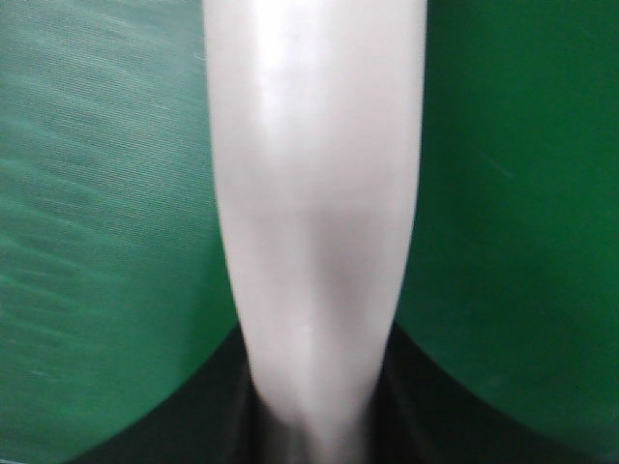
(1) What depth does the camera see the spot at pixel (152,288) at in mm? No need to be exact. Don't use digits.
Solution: Two hundred forty-nine millimetres
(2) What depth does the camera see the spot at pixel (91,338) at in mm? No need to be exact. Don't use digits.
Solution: Two hundred fifty-three millimetres
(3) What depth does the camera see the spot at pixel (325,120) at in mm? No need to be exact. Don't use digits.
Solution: Seventy-seven millimetres
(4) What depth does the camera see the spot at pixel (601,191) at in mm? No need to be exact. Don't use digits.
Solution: Two hundred fifty-one millimetres
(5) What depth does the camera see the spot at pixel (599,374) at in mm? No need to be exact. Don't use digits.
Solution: Two hundred seventy-two millimetres
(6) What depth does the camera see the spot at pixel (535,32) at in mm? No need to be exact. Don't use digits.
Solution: Two hundred thirty-four millimetres
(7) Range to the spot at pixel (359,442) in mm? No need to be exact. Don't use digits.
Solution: Ninety-six millimetres
